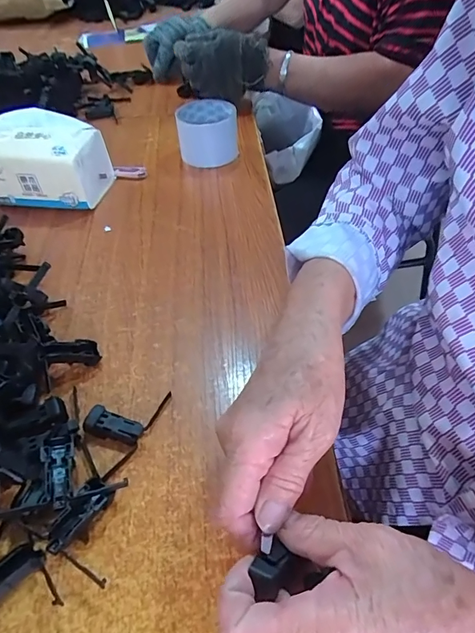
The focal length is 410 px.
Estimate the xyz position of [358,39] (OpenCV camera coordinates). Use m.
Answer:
(0.199, -0.454, 0.686)

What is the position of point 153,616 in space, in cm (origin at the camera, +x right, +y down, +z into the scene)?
(-4.9, 17.8, 24.1)

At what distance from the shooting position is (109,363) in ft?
1.217

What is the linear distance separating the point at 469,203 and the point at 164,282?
295 mm

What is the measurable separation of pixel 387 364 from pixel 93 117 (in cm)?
63.1

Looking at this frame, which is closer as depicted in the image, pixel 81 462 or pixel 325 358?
pixel 325 358

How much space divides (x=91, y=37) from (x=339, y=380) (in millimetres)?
1207

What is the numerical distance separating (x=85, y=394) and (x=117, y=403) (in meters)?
0.030

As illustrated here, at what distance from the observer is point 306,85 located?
68.2cm

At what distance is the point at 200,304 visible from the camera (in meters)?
0.418

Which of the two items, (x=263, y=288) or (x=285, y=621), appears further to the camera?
(x=263, y=288)

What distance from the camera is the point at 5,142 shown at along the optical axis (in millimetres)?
497

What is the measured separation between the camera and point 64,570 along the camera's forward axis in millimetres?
260

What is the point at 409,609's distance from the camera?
0.532ft

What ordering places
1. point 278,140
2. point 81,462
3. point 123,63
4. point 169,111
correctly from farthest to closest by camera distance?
point 123,63 > point 278,140 > point 169,111 > point 81,462

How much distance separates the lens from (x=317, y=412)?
0.217 metres

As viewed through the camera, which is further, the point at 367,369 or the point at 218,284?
the point at 218,284

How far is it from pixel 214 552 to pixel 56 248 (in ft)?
1.210

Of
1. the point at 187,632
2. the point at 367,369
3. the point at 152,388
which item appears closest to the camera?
the point at 187,632

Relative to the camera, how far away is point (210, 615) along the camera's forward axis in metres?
0.240

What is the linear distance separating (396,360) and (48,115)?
1.630ft

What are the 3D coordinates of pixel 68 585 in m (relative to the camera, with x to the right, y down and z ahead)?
(-0.105, 0.168, 0.254)

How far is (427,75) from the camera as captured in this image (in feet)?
0.830
